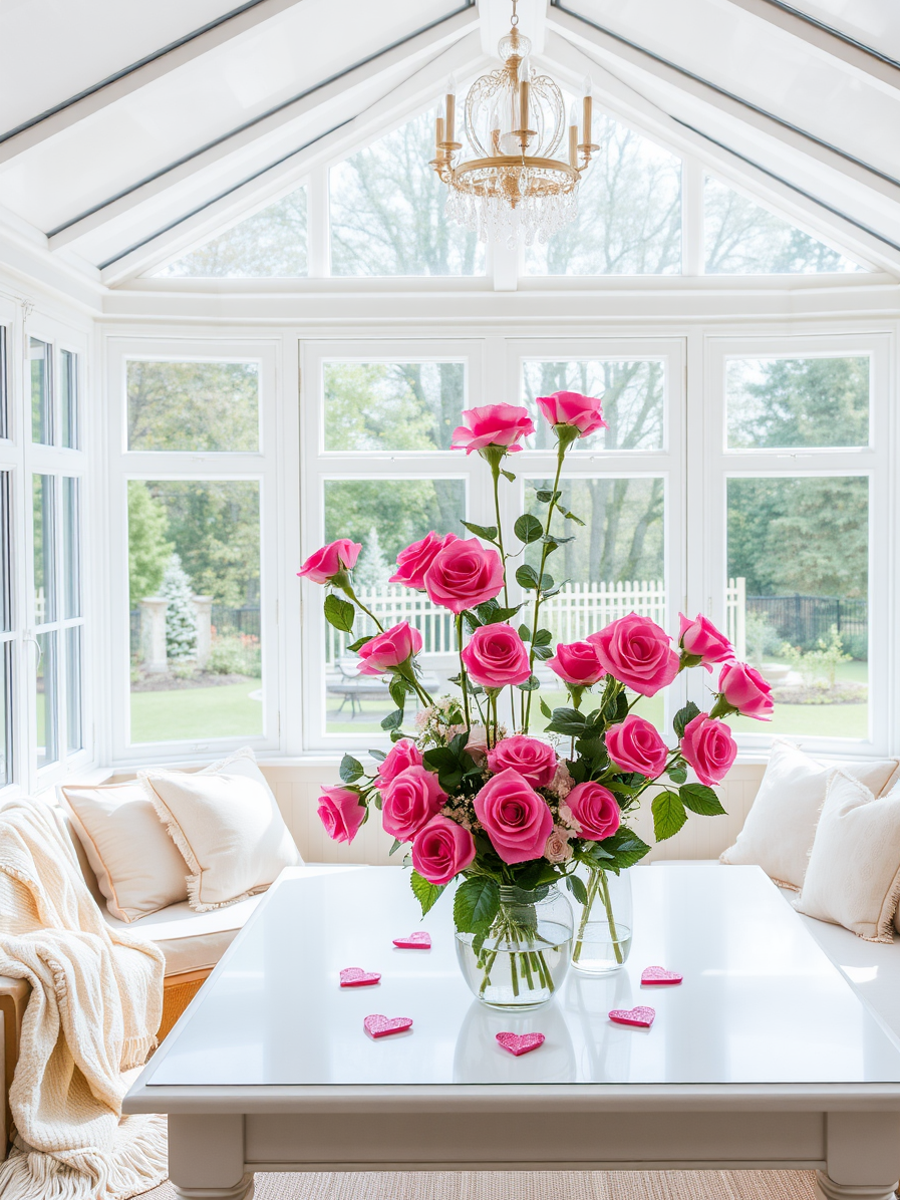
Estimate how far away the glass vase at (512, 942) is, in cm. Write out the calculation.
Edges: (512, 887), (512, 1006)
True span ≈ 19.1 cm
Apparent span = 1006 - 887 = 119 px
Focal length ≈ 1110 px
Distance from the camera = focal length * true span / apparent span = 1110 * 19.1 / 119 = 178.2 cm
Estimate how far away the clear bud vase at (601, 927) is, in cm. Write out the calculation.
Edges: (612, 871), (597, 974)
True span ≈ 18.6 cm
Apparent span = sqrt((612 - 597)^2 + (974 - 871)^2) = 104 px
Distance from the camera = focal length * true span / apparent span = 1110 * 18.6 / 104 = 198.5 cm
